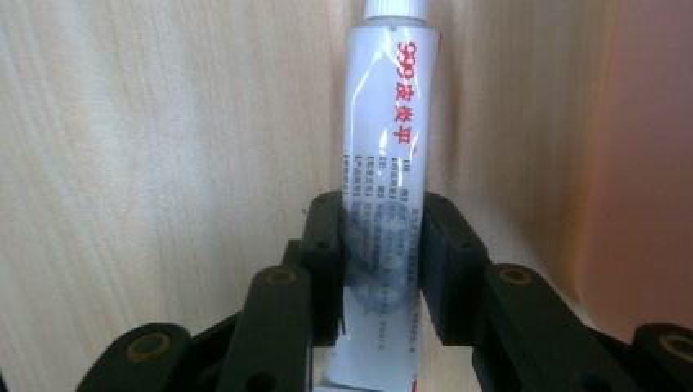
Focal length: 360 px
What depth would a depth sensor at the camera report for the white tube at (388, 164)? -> 7.8 centimeters.
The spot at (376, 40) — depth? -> 7.3 centimeters.
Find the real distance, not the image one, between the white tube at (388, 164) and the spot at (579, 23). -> 7.6 centimeters.
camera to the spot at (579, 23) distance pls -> 10.2 centimeters.
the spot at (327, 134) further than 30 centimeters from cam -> No.
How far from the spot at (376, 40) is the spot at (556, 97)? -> 6.8 centimeters.
